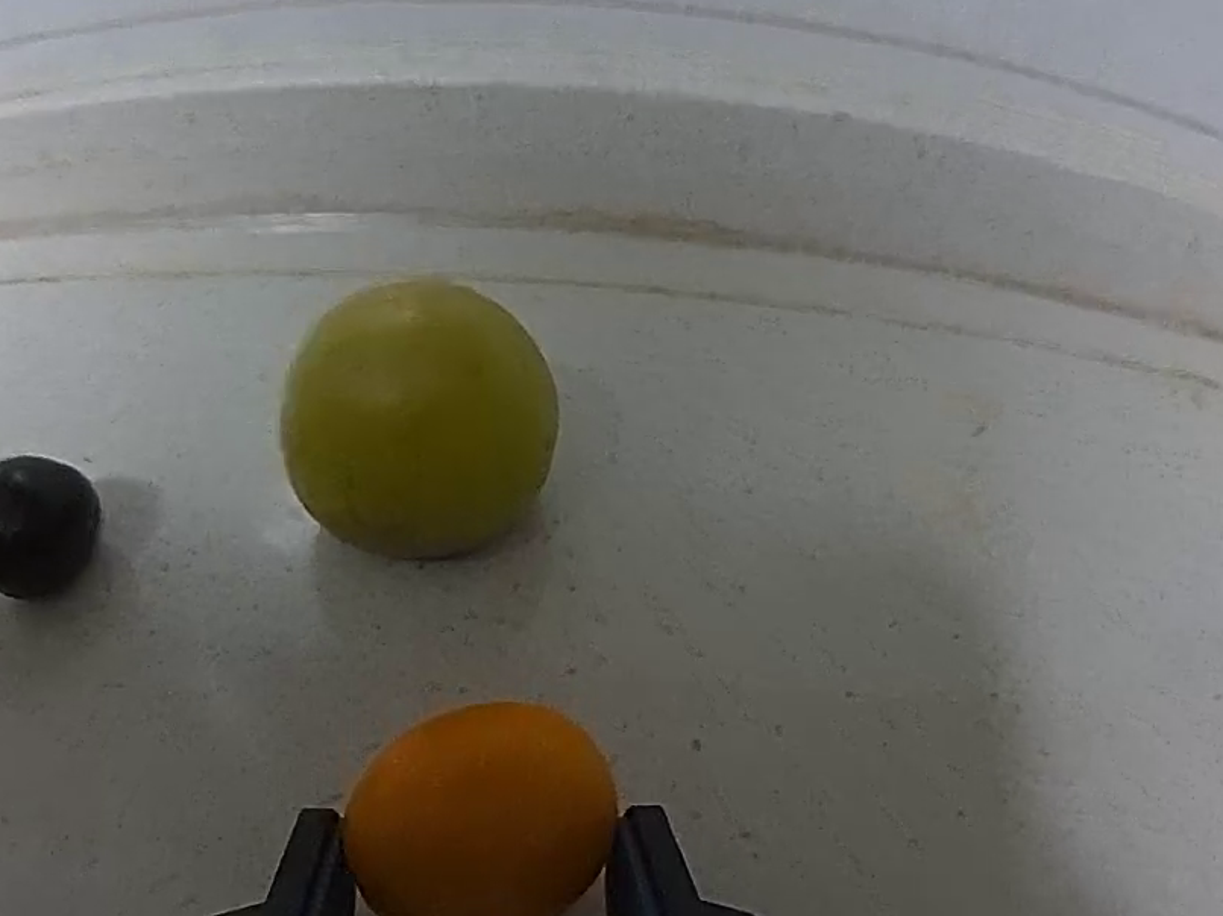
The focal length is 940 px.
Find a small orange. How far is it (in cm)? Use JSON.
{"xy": [478, 825], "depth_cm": 10.3}
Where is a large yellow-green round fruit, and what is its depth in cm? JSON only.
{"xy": [422, 420], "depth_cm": 14.6}
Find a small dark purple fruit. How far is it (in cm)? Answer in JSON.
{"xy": [35, 527], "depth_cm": 15.5}
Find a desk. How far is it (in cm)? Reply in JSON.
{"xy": [1075, 678], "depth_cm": 14.9}
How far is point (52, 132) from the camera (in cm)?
23.5
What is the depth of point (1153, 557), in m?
0.167
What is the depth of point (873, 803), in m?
0.137
